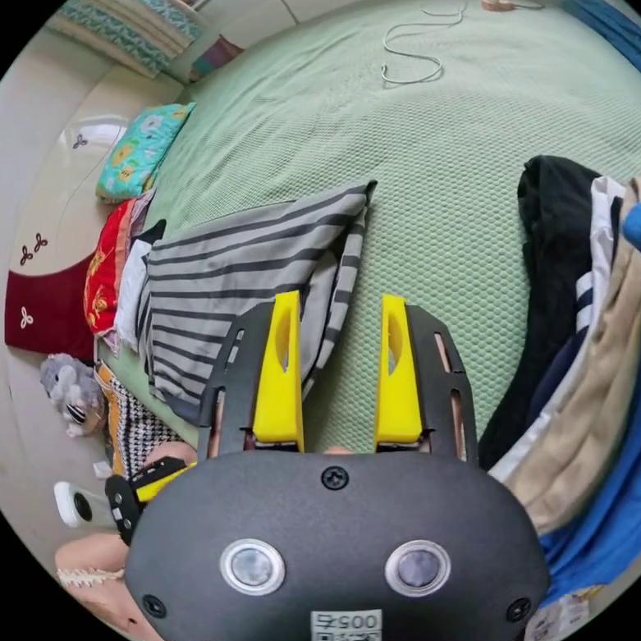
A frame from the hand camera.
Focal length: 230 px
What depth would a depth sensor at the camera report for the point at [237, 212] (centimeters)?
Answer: 31cm
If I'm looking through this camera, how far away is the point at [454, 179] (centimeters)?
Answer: 17cm
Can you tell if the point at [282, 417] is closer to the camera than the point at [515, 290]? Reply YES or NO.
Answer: YES
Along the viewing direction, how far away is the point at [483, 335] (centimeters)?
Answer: 15cm
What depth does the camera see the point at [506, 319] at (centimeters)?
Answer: 14cm
